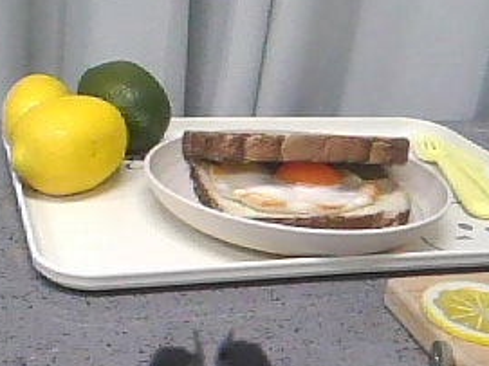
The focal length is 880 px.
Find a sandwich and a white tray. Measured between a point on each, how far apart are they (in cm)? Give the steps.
Sandwich: pixel (298, 181), depth ~ 55.3 cm
White tray: pixel (109, 237), depth ~ 52.8 cm
Difference across the image ~ 12.1 cm
Depth difference = 55.3 - 52.8 = 2.5 cm
Straight-line distance = sqrt(difference across the image**2 + depth difference**2) = sqrt(12.1**2 + 2.5**2) = 12.4 cm
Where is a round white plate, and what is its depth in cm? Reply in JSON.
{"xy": [165, 164], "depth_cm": 60.4}
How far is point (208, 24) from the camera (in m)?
0.773
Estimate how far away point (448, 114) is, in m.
0.869
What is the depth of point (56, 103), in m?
0.576
